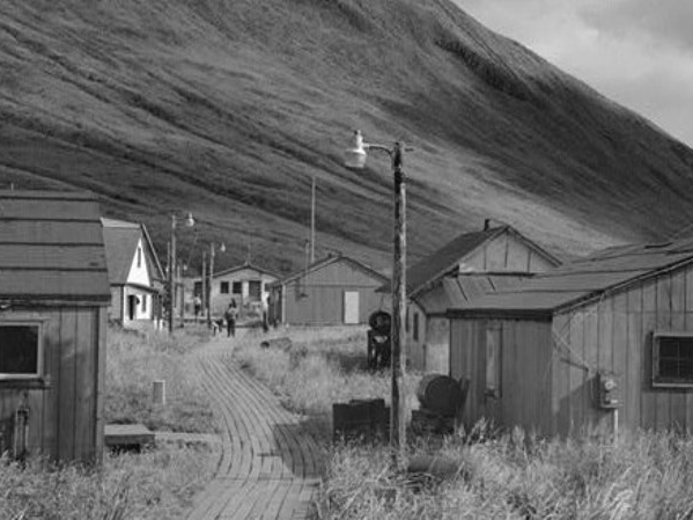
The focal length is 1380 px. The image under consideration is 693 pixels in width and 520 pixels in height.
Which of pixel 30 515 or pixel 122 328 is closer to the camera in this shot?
pixel 30 515

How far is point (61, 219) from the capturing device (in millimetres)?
19903

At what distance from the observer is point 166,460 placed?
18964 millimetres

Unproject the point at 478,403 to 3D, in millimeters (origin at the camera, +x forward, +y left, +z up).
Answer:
(23105, -2214, -2408)

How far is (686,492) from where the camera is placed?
47.2ft

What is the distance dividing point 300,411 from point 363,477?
11.3 metres

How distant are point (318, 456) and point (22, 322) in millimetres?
5144

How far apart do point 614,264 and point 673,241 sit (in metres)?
1.60

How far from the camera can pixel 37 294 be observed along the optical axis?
691 inches

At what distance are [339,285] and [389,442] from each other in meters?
59.6

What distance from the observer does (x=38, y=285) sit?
17.8 meters

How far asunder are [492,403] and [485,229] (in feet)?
91.7

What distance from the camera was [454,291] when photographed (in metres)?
40.9

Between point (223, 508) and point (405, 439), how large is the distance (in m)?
3.95

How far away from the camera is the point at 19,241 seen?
19245 millimetres

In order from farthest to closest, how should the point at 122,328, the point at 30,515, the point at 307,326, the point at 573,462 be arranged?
the point at 307,326 → the point at 122,328 → the point at 573,462 → the point at 30,515

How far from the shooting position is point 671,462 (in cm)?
1638

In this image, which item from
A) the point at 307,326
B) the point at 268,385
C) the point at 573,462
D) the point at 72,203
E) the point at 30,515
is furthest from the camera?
the point at 307,326

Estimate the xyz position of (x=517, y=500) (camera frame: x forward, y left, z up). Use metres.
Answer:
(14.33, -1.79, -2.51)

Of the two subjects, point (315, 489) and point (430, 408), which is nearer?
point (315, 489)

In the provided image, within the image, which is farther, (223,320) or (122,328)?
(223,320)

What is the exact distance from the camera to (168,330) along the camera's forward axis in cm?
6548

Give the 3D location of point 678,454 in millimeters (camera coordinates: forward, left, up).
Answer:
(17174, -4179, -2450)
